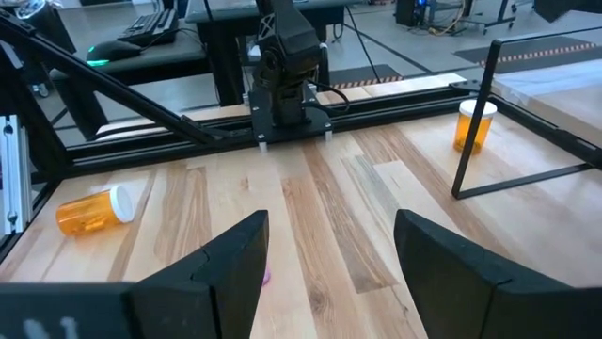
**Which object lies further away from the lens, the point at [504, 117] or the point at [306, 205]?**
the point at [504, 117]

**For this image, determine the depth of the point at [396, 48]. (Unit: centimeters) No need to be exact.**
365 cm

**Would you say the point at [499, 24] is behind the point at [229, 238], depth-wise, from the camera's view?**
yes

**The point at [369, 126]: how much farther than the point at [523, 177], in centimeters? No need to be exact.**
13 cm

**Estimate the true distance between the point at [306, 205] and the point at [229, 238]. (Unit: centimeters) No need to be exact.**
30 cm

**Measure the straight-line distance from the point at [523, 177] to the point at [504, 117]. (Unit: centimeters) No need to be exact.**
17 cm

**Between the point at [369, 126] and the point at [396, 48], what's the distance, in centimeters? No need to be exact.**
356 cm

